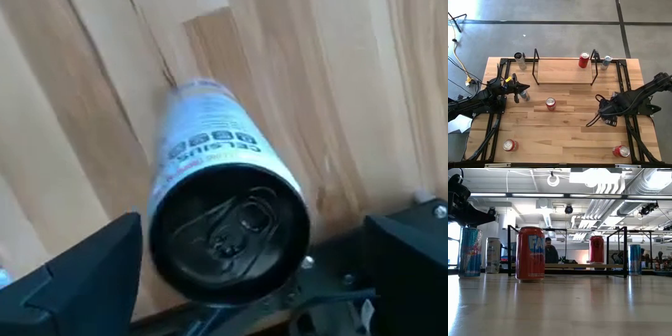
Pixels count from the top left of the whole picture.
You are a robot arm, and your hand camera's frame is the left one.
### Tell me whether the jaws would still fall short of the tall white can near x=223, y=203 once pushed 2.3 inches along their axis. (yes/no)
No.

### Whether the tall white can near x=223, y=203 is to the gripper's right. (yes/no)
No.

